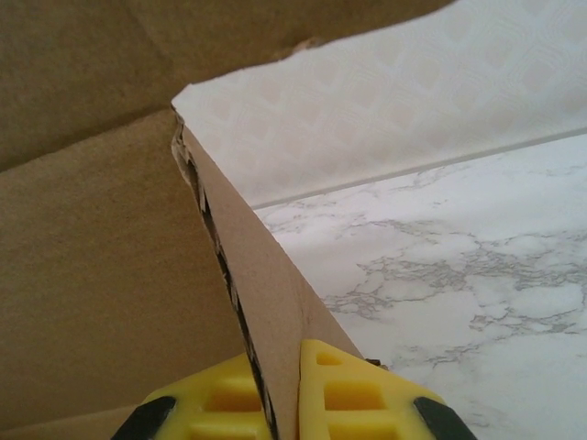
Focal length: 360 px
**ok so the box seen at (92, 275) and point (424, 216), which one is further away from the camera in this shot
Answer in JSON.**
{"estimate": "point (424, 216)"}

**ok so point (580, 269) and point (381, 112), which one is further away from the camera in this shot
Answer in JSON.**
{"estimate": "point (381, 112)"}

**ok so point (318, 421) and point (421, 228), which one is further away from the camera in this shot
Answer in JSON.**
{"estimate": "point (421, 228)"}

